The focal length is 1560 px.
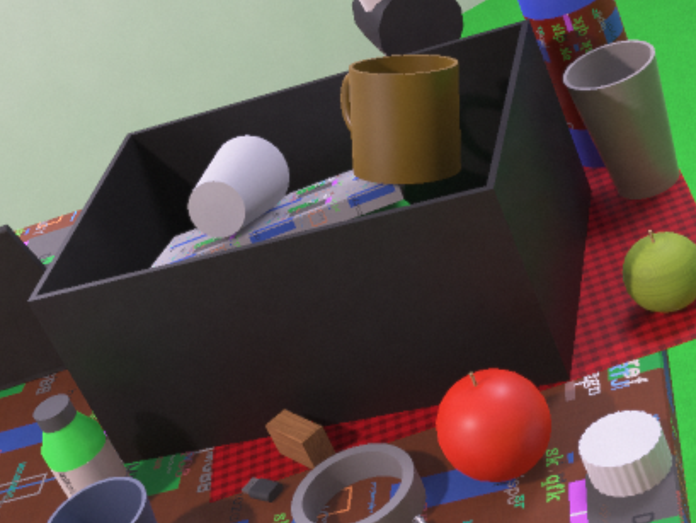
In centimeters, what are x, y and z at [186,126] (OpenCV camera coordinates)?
(-14.4, -12.0, 138.0)

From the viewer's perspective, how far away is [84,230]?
128.4 cm

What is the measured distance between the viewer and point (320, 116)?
4.424 feet

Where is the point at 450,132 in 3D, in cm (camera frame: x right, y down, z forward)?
(7.7, -9.7, 117.3)

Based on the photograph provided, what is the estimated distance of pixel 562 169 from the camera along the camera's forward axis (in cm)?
126.1

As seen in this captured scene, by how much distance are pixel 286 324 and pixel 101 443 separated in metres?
0.172

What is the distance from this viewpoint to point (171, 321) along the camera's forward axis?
3.862 ft

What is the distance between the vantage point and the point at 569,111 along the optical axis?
4.444 feet

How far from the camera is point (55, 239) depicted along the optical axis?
1705 millimetres

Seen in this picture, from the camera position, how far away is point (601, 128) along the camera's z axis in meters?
1.271

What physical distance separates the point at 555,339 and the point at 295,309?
0.625 ft

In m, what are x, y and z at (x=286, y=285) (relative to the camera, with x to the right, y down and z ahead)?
(-0.045, 0.017, 1.137)

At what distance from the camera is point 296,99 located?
134.3cm

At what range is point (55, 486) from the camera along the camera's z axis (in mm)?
1287
